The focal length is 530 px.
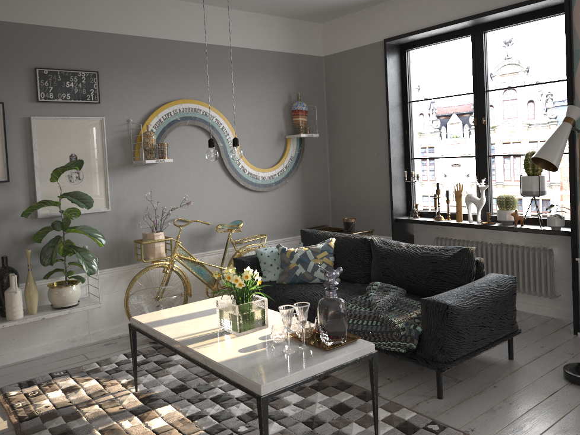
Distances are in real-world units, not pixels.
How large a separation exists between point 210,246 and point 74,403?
211 cm

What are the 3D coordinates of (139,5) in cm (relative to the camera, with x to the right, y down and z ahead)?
(-134, -190, 459)

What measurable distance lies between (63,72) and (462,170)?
38.6 metres

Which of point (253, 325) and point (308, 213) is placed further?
point (308, 213)

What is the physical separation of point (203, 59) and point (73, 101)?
52.3 inches

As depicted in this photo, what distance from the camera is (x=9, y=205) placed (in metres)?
4.08

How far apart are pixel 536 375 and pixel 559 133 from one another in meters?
1.55

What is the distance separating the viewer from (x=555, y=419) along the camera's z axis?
2890 millimetres

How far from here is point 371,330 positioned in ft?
11.3

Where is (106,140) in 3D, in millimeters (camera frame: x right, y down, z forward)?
(-1576, -662, 4498)

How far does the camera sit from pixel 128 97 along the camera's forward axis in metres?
4.59

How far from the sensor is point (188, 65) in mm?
4928

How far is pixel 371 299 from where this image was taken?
370cm

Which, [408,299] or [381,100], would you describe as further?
[381,100]

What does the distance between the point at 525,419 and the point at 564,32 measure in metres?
36.3

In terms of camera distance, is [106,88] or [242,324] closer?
[242,324]

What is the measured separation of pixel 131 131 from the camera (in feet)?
15.1

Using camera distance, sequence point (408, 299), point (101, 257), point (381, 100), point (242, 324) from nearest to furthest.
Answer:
1. point (242, 324)
2. point (408, 299)
3. point (101, 257)
4. point (381, 100)

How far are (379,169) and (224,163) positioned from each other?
1.62 m

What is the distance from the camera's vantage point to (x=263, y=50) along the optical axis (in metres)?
5.45

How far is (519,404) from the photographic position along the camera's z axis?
10.1 feet

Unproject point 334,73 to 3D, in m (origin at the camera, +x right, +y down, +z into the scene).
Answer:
(0.50, -1.64, 5.87)

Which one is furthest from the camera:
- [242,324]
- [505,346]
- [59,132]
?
[59,132]
